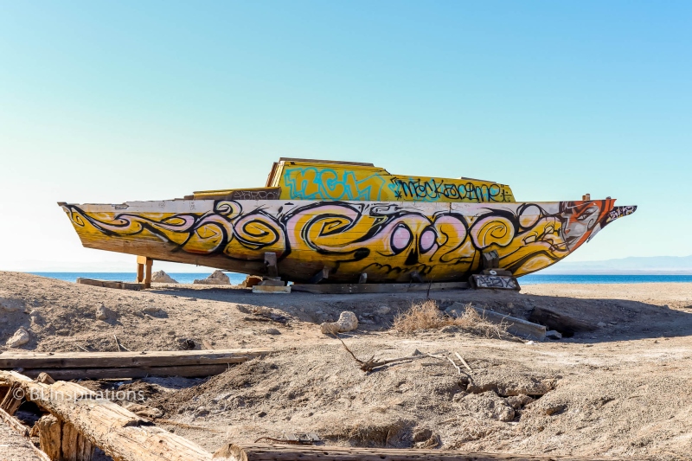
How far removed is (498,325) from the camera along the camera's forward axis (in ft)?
32.0

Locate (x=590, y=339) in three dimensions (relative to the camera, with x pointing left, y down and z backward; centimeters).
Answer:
(-420, 187, -1012)

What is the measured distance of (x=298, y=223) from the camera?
13953 mm

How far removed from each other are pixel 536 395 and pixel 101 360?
476 centimetres

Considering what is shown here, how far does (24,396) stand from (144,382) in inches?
47.6

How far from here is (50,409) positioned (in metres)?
5.11

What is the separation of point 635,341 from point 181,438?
774cm

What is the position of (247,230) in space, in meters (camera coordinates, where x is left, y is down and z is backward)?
(2.28, 0.00, -13.68)

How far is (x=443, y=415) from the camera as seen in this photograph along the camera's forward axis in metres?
5.19

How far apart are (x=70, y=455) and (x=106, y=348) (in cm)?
325

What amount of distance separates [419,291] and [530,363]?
28.0 feet

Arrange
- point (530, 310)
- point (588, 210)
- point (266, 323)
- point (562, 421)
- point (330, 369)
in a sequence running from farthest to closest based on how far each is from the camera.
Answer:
1. point (588, 210)
2. point (530, 310)
3. point (266, 323)
4. point (330, 369)
5. point (562, 421)

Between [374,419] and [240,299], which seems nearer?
[374,419]

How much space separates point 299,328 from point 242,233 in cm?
403

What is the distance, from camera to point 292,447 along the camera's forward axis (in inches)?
123

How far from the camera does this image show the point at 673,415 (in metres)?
4.31

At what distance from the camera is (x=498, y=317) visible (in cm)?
1083

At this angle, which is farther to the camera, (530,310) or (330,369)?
(530,310)

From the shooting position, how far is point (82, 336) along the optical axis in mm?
8320

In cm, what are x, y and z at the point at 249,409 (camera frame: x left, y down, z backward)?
(95, 177, -580)

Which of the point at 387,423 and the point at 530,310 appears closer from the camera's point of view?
the point at 387,423

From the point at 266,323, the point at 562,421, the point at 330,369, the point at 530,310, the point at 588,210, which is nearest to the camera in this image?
the point at 562,421

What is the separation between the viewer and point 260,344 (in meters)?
8.71
